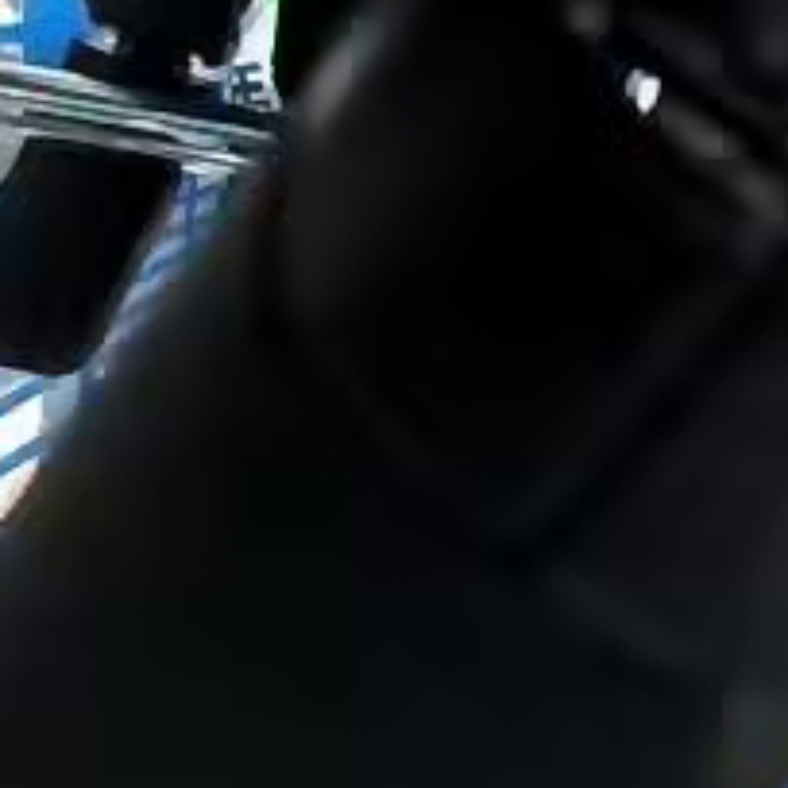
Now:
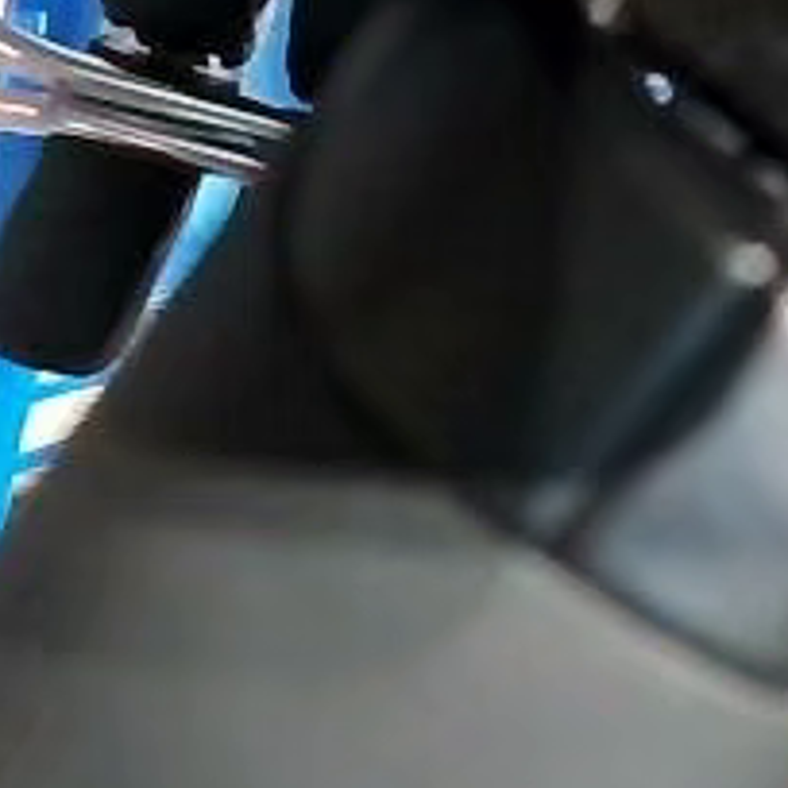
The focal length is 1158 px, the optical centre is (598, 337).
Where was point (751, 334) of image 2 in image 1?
moved
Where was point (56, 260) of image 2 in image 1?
moved
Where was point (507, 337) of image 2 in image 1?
moved
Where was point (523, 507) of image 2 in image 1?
moved
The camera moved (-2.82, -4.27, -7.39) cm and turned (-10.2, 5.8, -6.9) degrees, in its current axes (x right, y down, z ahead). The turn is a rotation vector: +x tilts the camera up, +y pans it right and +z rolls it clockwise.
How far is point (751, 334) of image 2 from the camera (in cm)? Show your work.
Match in image 1: it moved, so can't triangulate
Depth ≈ 4.8 cm
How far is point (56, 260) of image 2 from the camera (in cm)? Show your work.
Match in image 1: it moved, so can't triangulate
Depth ≈ 13.2 cm
